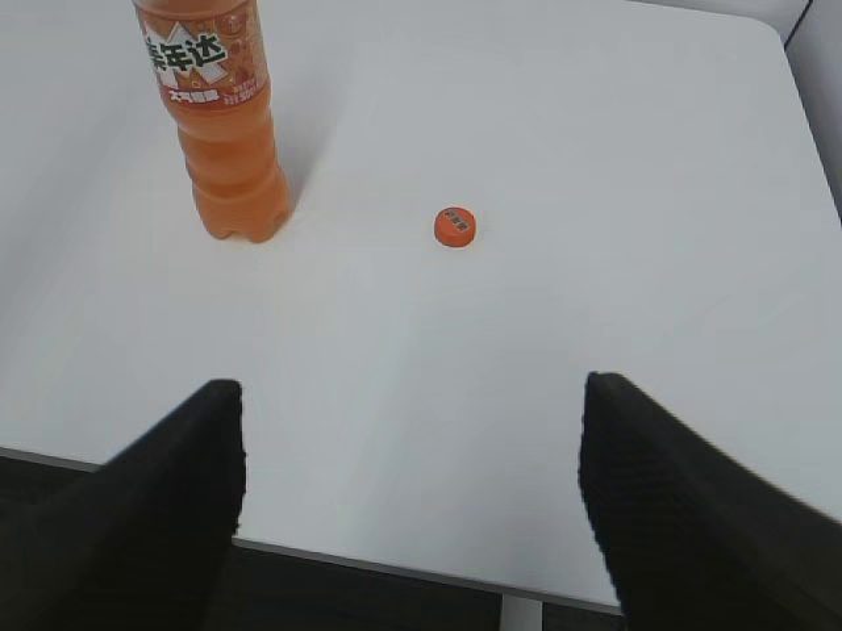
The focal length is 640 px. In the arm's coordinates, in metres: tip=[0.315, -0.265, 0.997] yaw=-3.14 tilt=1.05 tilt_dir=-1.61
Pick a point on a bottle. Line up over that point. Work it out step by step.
Bottle: at (203, 42)
Spot straight below the gripper: below the image
Offset right in the image ≈ -0.100 m
Offset up in the image ≈ 0.255 m
Image right, in the arm's axes = (cos(yaw), sin(yaw)) = (cos(-3.14), sin(-3.14)) = (-1.000, -0.002)
Image up, in the arm's axes = (-sin(yaw), cos(yaw)) = (0.002, -1.000)
Move = offset right * image right + offset up * image up = -0.100 * (-1.000, -0.002) + 0.255 * (0.002, -1.000) = (0.101, -0.255) m
Goal = tip + move = (0.315, -0.265) + (0.101, -0.255) = (0.416, -0.520) m
Length of the move = sqrt(0.101^2 + (-0.255)^2) = 0.274 m
Lined up before moving (within 0.02 m)? 0.274 >= 0.02, so no
